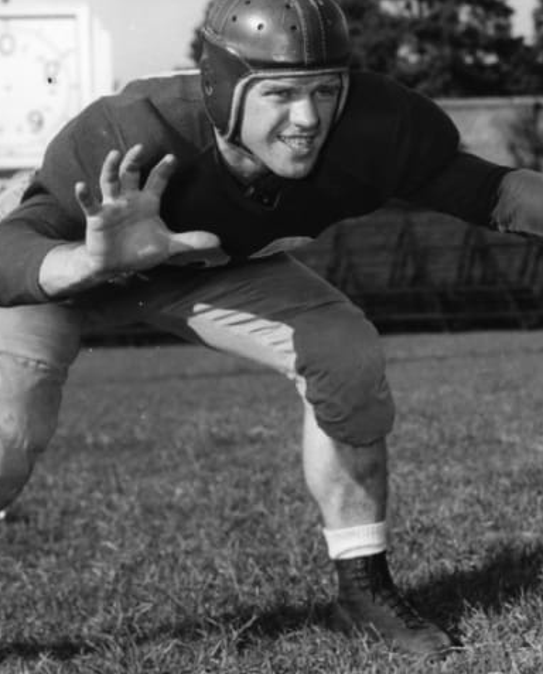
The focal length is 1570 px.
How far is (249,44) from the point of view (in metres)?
3.35

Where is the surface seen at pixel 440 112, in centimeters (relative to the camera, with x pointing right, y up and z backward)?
(39, 52, -363)

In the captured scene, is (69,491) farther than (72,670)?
Yes

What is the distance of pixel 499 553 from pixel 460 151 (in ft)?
4.57

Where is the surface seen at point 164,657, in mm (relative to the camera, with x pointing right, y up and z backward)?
(-251, -755, -3670)

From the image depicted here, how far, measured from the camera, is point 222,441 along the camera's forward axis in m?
8.09

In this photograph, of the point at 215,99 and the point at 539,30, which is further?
the point at 539,30

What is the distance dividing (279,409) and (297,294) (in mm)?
6197

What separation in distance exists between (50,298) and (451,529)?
7.09 ft

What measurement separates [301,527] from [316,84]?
2.21 meters

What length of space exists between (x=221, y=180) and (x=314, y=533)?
190cm

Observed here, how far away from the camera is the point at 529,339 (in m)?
18.7

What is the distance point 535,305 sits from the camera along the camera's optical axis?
21.9 m

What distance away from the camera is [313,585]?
4367mm

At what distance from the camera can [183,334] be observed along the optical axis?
13.5 ft

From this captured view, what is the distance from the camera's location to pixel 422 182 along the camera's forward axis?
368cm

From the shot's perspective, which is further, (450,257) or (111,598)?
(450,257)

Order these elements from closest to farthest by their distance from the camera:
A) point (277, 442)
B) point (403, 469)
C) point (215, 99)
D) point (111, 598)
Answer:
point (215, 99) → point (111, 598) → point (403, 469) → point (277, 442)

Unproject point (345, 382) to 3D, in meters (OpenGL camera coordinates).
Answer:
(0.18, -0.11, -3.74)

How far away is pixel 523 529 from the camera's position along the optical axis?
16.3ft

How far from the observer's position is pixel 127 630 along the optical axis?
4.00 m

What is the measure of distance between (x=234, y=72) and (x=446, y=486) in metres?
2.91

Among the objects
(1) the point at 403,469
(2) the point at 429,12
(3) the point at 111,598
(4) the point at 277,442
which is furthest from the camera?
(2) the point at 429,12
